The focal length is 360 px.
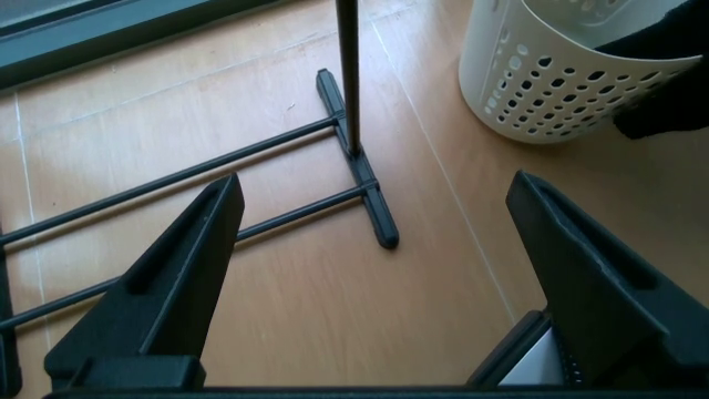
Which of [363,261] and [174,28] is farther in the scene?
[174,28]

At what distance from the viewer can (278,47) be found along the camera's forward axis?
0.854 meters

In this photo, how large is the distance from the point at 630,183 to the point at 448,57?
1.544ft

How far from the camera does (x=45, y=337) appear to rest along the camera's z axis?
685 millimetres

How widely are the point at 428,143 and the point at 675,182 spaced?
512 mm

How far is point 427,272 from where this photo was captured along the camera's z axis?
2.286 ft

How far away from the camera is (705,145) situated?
0.759 meters

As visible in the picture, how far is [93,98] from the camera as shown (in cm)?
83.5

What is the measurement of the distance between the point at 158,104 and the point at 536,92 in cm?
77.8

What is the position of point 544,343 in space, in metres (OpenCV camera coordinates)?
(0.228, 0.169, 0.420)

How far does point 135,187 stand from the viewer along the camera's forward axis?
2.430 ft

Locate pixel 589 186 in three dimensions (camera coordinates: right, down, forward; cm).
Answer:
(49.2, -2.7, 73.6)

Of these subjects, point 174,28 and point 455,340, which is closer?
point 455,340

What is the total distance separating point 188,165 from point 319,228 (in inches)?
12.52

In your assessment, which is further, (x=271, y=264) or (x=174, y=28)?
(x=174, y=28)

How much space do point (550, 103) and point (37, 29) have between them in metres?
1.093

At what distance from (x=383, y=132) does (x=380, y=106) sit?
2.47 inches

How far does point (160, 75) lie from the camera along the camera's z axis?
0.845 meters

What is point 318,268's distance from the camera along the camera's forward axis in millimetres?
705

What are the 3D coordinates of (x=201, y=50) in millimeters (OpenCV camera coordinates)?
(-358, -357, 860)

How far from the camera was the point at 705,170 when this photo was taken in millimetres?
742
